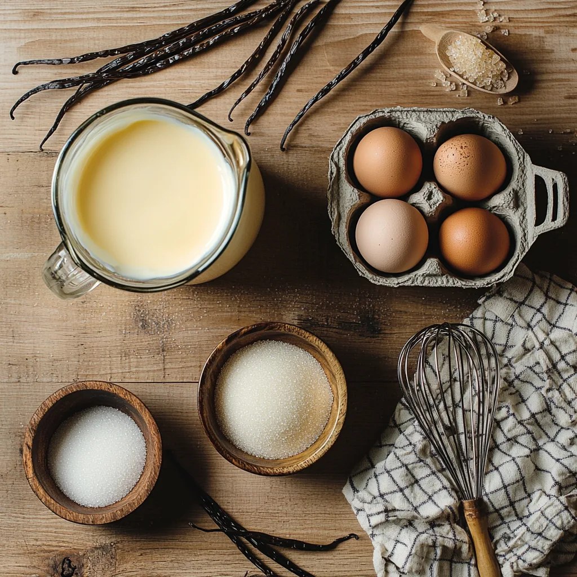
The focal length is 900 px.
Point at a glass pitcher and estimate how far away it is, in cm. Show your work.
Position in the image: (213, 264)
Edges: (42, 269), (258, 171)
Span in pixels = sqrt((258 - 42)^2 + (269 - 171)^2) = 237 px
Actual span ≈ 13.5 cm
Depth = focal length * actual span / span in pixels = 900 * 13.5 / 237 = 51.3 cm
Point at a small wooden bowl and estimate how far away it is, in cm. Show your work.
Position in the image: (285, 337)
Edges: (269, 475), (274, 322)
Span in pixels = sqrt((274 - 269)^2 + (475 - 322)^2) = 153 px
Actual span ≈ 9.7 cm
Depth = focal length * actual span / span in pixels = 900 * 9.7 / 153 = 57.1 cm
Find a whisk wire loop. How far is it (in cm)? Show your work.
Position in the image: (453, 399)
Edges: (440, 324), (472, 499)
Span in pixels = sqrt((472 - 440)^2 + (499 - 324)^2) = 178 px
Actual span ≈ 11.6 cm
Depth = focal length * actual span / span in pixels = 900 * 11.6 / 178 = 58.7 cm
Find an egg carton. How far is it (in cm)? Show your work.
Position in the image: (442, 202)
Edges: (329, 181), (568, 205)
Span in pixels = sqrt((568 - 329)^2 + (205 - 181)^2) = 240 px
Actual span ≈ 14.9 cm
Depth = focal length * actual span / span in pixels = 900 * 14.9 / 240 = 55.9 cm
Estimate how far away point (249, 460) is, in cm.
57.5
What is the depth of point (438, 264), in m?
0.552
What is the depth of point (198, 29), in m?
0.601
